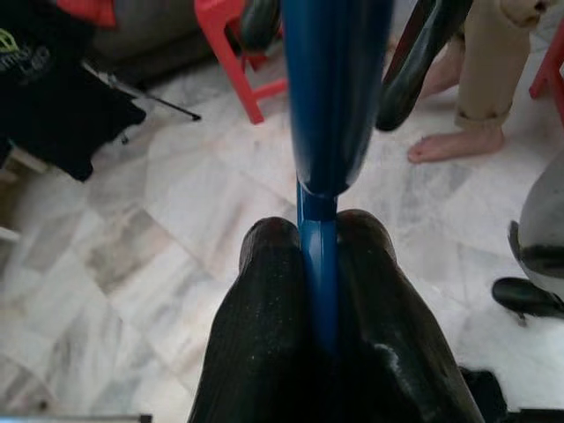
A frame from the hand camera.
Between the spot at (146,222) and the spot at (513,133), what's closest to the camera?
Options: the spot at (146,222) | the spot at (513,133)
the spot at (513,133)
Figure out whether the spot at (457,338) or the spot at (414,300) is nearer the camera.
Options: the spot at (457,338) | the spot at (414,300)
the spot at (414,300)
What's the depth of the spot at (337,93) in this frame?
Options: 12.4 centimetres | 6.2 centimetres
6.2 centimetres
